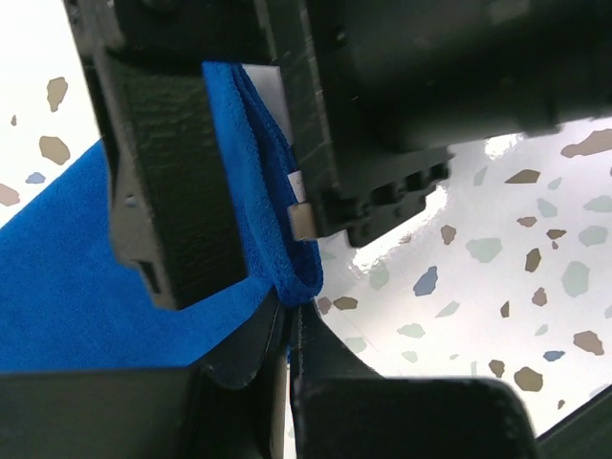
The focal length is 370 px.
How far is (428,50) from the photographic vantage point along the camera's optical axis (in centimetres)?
7.3

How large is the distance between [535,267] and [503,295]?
0.080ft

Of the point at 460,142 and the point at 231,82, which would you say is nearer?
the point at 460,142

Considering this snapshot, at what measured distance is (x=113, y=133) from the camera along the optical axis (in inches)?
4.07

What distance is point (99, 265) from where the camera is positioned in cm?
20.2

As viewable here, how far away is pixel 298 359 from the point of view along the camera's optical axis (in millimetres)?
79

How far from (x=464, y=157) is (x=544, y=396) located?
15.4 cm

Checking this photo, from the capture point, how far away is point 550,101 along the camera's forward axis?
0.231 feet

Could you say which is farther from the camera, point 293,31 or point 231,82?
point 231,82

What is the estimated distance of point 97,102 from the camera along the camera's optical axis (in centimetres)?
9.8

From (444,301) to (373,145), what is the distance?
15.0 centimetres

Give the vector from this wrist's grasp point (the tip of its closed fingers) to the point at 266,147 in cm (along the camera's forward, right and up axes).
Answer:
(2.7, -1.3, 6.4)

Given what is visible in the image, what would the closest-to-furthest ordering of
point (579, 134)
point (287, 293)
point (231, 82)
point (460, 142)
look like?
point (460, 142) → point (287, 293) → point (231, 82) → point (579, 134)

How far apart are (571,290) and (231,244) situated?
0.21 meters

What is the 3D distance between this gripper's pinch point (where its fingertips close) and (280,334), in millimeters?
52

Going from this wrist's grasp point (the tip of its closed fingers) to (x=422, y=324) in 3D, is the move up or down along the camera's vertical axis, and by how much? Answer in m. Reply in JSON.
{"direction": "down", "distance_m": 0.030}

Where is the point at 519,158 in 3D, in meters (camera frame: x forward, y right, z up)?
(0.201, 0.113, 0.040)

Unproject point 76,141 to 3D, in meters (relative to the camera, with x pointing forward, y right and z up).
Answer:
(0.206, -0.131, 0.051)

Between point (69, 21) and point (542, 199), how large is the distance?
0.726ft

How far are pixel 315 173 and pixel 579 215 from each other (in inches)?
7.50

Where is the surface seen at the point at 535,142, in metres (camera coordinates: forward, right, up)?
(0.199, 0.121, 0.049)

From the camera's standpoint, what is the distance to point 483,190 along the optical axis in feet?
0.67

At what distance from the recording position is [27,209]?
0.652ft

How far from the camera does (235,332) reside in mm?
97

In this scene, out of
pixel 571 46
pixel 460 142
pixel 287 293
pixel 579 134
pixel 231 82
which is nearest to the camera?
pixel 571 46

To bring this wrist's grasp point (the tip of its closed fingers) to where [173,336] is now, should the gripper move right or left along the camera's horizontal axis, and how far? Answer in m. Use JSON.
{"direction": "left", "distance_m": 0.069}

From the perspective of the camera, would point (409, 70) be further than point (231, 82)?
No
